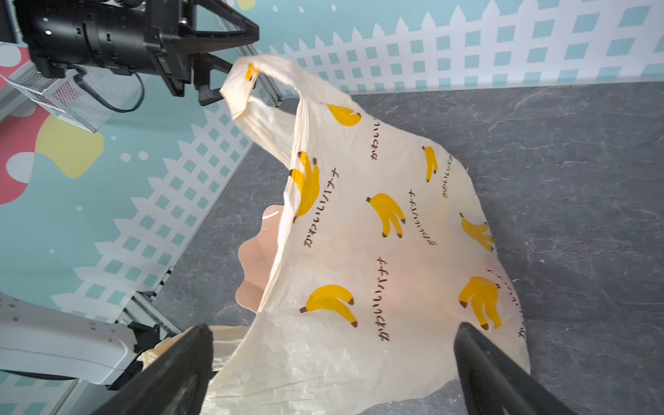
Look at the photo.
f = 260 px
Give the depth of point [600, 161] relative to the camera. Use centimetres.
The camera is 40.7 cm from point [600, 161].

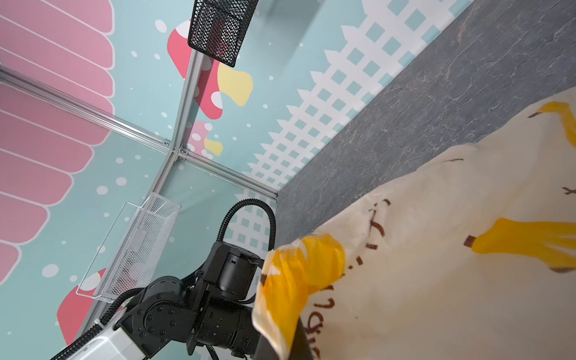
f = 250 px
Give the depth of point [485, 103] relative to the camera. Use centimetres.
The camera is 35.5 cm from point [485, 103].

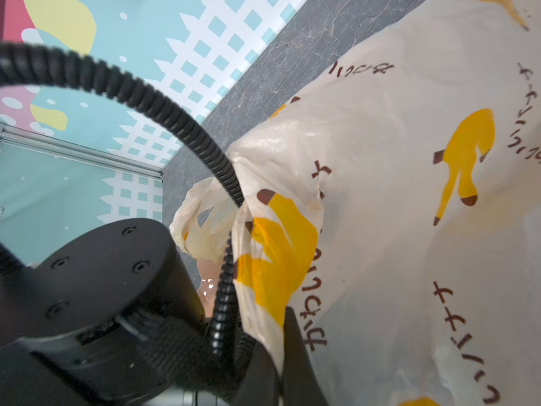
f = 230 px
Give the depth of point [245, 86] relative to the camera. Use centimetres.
The camera is 52.4 cm from point [245, 86].

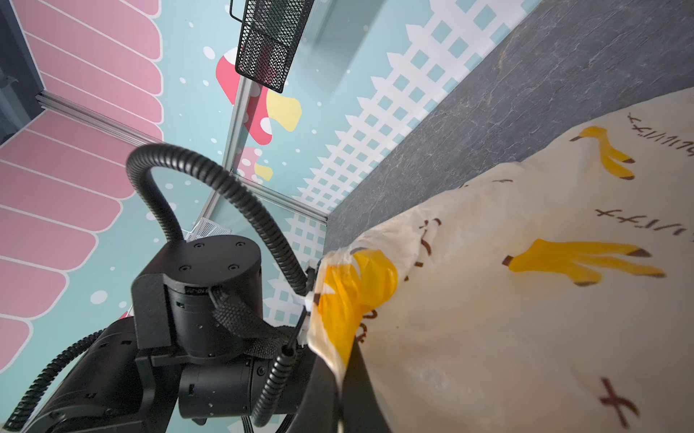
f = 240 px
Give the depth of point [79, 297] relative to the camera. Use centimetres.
The camera is 58.4 cm from point [79, 297].

